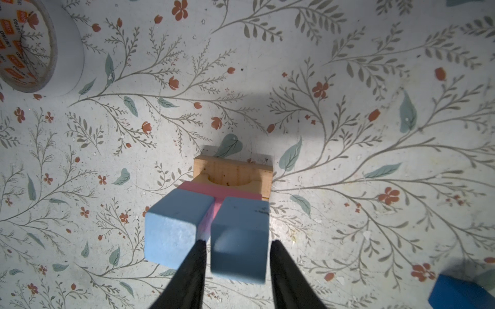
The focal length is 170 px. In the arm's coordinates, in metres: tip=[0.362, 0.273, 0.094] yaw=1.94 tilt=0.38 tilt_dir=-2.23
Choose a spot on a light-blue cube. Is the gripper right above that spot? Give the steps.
Light-blue cube: pixel (178, 219)
Spot straight below the gripper: (236, 249)
Error right in the picture ≈ -0.030 m
Error up in the picture ≈ 0.018 m
Picture right, in the arm's axes = (cos(yaw), sin(yaw)) = (cos(1.94), sin(1.94)) = (-0.361, 0.933)
Picture up, in the arm's axes = (-sin(yaw), cos(yaw)) = (-0.933, -0.361)
Move = error right * picture right + error up * picture up = -0.030 * (-0.361, 0.933) + 0.018 * (-0.933, -0.361) = (-0.006, -0.034) m
Target = tip + move = (0.362, 0.273) + (-0.006, -0.034) = (0.356, 0.239) m
Distance to move = sqrt((-0.006)^2 + (-0.034)^2) = 0.035 m
Lined up (within 0.02 m)? 0.035 >= 0.02, so no
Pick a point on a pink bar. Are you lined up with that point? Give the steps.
Pink bar: pixel (220, 192)
Spot straight below the gripper: (236, 249)
Error right in the picture ≈ -0.017 m
Error up in the picture ≈ 0.019 m
Picture right, in the arm's axes = (cos(yaw), sin(yaw)) = (cos(1.94), sin(1.94)) = (-0.361, 0.933)
Picture up, in the arm's axes = (-sin(yaw), cos(yaw)) = (-0.933, -0.361)
Move = error right * picture right + error up * picture up = -0.017 * (-0.361, 0.933) + 0.019 * (-0.933, -0.361) = (-0.012, -0.023) m
Target = tip + move = (0.362, 0.273) + (-0.012, -0.023) = (0.350, 0.250) m
Distance to move = sqrt((-0.012)^2 + (-0.023)^2) = 0.026 m
Lined up (within 0.02 m)? 0.026 >= 0.02, so no
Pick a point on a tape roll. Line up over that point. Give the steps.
Tape roll: pixel (42, 52)
Spot straight below the gripper: (236, 249)
Error right in the picture ≈ -0.236 m
Error up in the picture ≈ 0.140 m
Picture right, in the arm's axes = (cos(yaw), sin(yaw)) = (cos(1.94), sin(1.94)) = (-0.361, 0.933)
Picture up, in the arm's axes = (-sin(yaw), cos(yaw)) = (-0.933, -0.361)
Move = error right * picture right + error up * picture up = -0.236 * (-0.361, 0.933) + 0.140 * (-0.933, -0.361) = (-0.045, -0.271) m
Target = tip + move = (0.362, 0.273) + (-0.045, -0.271) = (0.317, 0.002) m
Distance to move = sqrt((-0.045)^2 + (-0.271)^2) = 0.275 m
Lined up already (within 0.02 m)? 0.275 >= 0.02, so no
